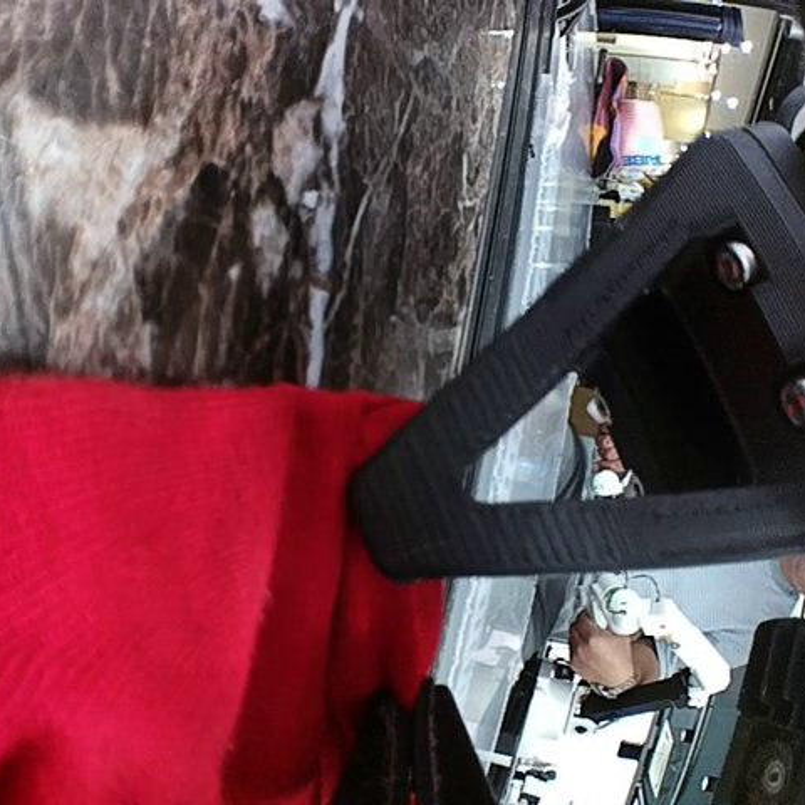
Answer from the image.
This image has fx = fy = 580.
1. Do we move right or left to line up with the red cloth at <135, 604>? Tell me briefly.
From what I can see, left.
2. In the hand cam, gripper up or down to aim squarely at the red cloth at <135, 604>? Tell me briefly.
Up from the camera's view.
